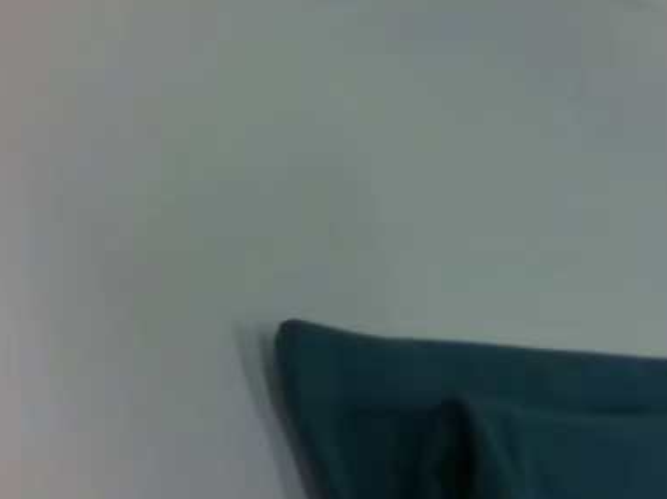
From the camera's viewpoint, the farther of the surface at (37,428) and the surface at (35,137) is the surface at (35,137).
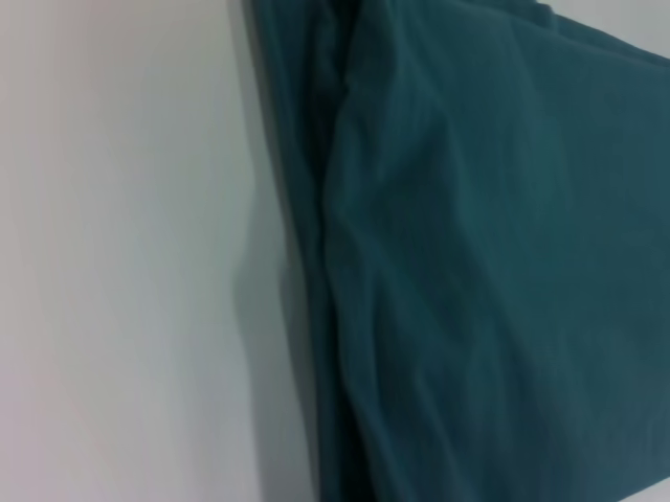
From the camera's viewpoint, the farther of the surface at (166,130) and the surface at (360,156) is the surface at (360,156).
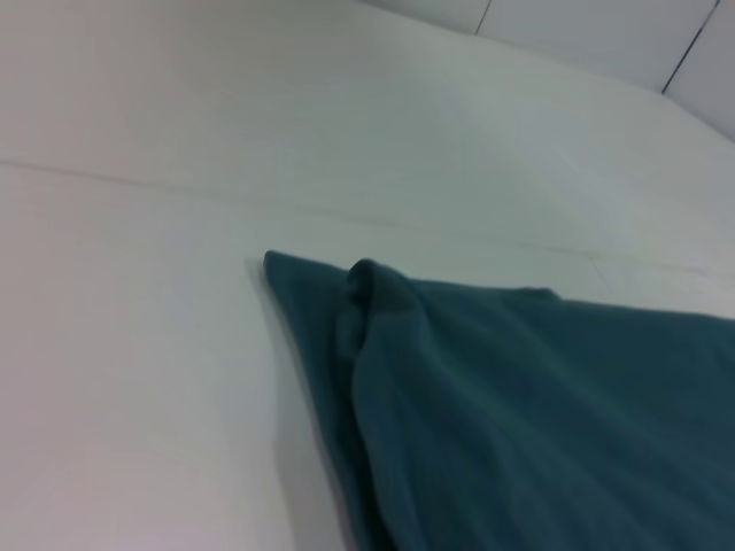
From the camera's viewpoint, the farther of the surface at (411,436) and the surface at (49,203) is the surface at (49,203).
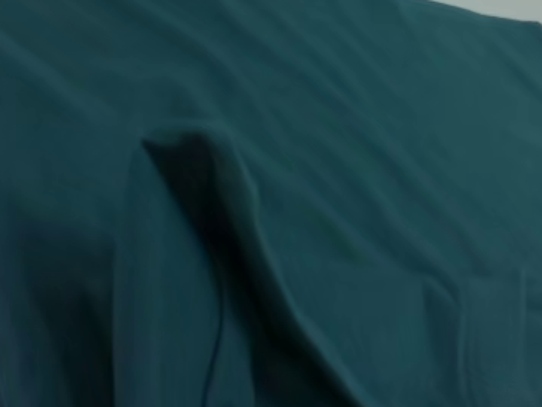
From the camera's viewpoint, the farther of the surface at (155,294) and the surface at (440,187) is the surface at (440,187).
